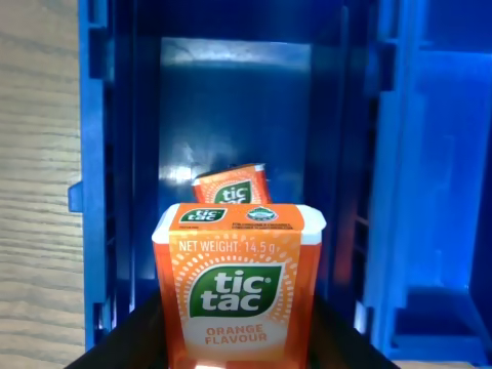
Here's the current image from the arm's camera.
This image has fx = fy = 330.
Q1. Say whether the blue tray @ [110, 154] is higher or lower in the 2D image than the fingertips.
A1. Higher.

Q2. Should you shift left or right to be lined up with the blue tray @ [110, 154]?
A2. Left.

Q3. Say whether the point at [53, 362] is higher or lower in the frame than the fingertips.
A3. Lower.

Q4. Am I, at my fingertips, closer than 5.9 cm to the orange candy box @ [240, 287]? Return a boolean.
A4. True

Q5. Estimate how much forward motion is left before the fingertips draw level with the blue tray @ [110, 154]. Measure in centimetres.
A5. 2.1 cm.

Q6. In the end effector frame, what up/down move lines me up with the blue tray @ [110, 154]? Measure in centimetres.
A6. 3.9 cm up.

